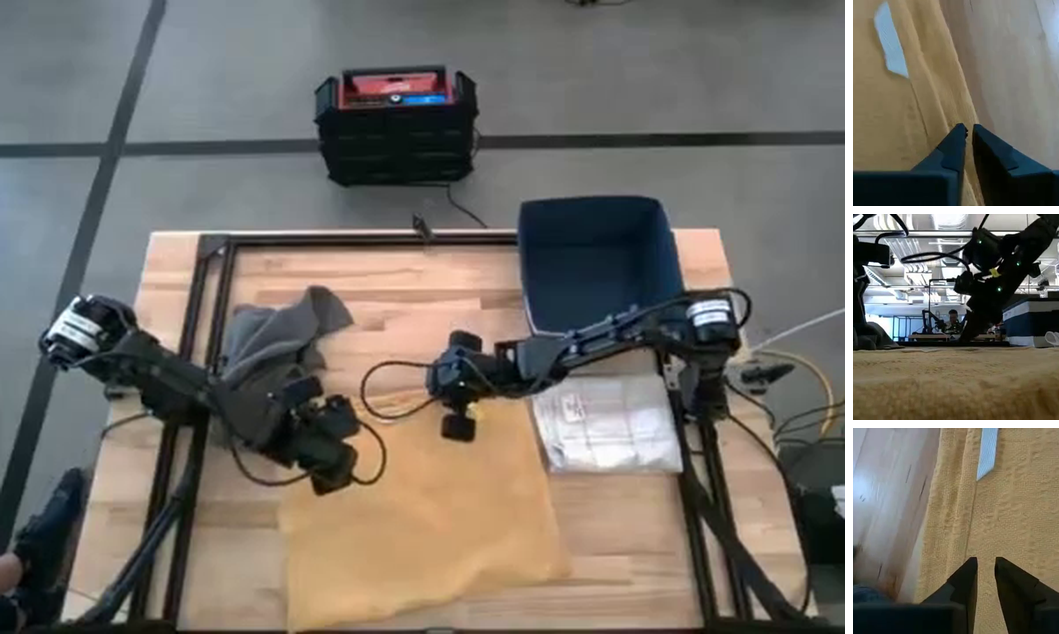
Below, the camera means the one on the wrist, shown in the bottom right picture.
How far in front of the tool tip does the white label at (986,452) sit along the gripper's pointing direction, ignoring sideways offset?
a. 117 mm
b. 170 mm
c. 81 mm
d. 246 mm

c.

